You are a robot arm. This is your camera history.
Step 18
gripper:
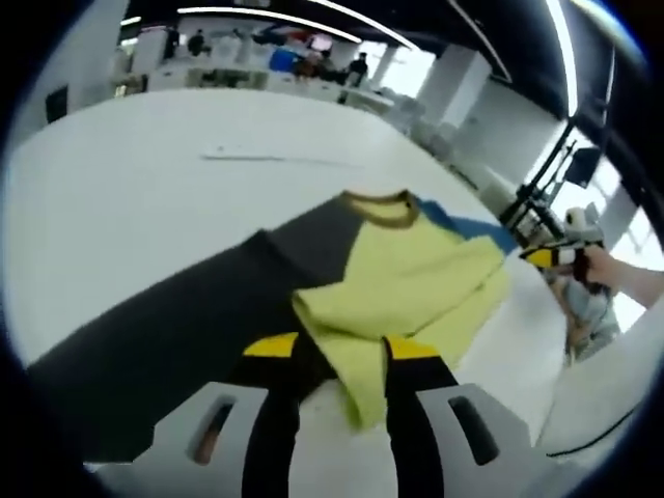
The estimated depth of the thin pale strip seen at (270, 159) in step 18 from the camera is 0.31 meters.
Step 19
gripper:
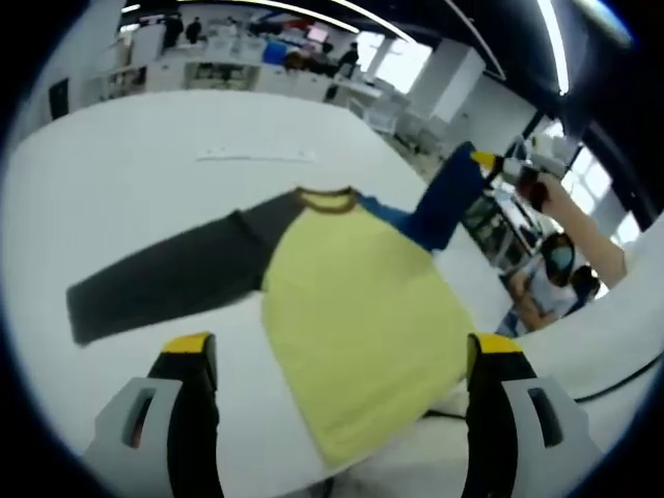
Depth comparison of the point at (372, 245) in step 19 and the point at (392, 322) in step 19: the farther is the point at (372, 245) in step 19.
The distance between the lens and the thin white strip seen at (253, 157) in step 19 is 0.44 meters.
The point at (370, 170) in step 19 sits 0.62 meters from the camera.
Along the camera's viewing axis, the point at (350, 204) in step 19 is 0.45 meters out.
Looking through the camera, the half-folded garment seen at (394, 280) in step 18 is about 0.22 meters away.
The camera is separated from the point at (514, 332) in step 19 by 0.74 meters.
